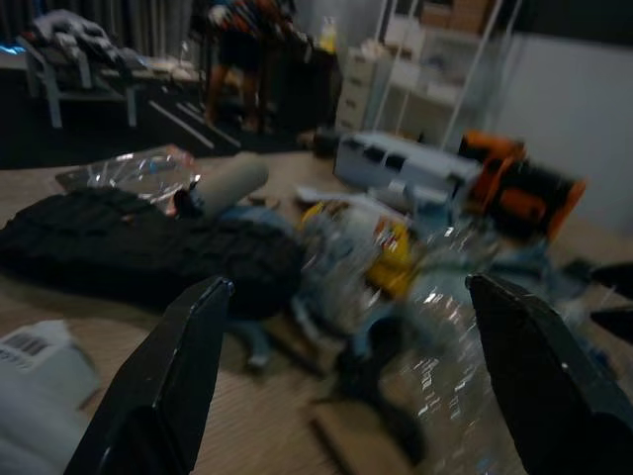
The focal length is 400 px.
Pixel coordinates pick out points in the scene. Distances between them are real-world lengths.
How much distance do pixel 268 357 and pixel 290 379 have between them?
0.021 m

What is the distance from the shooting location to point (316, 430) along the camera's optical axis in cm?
20.7

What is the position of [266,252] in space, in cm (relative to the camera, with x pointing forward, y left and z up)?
(26.2, 3.6, -1.1)

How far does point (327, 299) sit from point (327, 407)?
0.067 meters

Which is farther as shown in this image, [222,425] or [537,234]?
[537,234]

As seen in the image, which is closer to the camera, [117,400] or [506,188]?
[117,400]

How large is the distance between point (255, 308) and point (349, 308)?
0.059 meters

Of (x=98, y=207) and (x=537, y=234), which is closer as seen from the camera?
(x=98, y=207)

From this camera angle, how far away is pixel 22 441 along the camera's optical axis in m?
0.132

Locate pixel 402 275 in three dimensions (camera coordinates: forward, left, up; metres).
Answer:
(0.319, -0.063, -0.032)

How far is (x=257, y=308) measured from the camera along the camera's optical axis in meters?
0.253

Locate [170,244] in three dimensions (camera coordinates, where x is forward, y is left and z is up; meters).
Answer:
(0.268, 0.101, -0.006)

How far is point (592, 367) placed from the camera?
0.233ft

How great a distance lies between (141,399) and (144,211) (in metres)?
0.265

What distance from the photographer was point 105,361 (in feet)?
0.733

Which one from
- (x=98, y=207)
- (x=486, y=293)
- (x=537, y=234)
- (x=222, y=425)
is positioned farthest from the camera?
(x=537, y=234)

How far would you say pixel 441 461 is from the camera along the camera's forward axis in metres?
0.190

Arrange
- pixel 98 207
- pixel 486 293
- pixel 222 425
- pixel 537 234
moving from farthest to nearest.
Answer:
pixel 537 234
pixel 98 207
pixel 222 425
pixel 486 293

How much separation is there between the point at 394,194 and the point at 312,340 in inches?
10.25

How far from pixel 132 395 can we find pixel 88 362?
0.169 metres

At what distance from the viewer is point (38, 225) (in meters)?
0.277

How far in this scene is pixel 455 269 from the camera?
26.8 cm

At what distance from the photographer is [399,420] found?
209 millimetres
